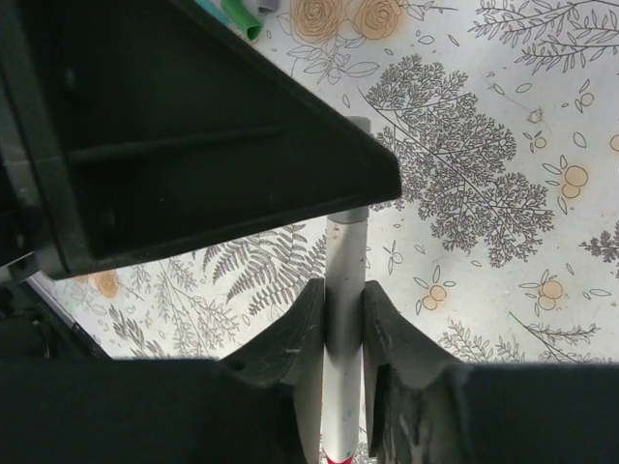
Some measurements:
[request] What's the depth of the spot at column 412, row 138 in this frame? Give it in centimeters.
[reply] The depth is 24 centimeters.
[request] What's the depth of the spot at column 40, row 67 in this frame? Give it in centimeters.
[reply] The depth is 8 centimeters.
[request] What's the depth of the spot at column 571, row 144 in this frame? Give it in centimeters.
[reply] The depth is 20 centimeters.
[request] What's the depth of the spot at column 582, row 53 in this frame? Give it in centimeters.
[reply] The depth is 19 centimeters.
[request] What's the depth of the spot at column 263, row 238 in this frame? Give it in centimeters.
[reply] The depth is 30 centimeters.
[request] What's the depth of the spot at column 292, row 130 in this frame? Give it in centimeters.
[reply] The depth is 11 centimeters.
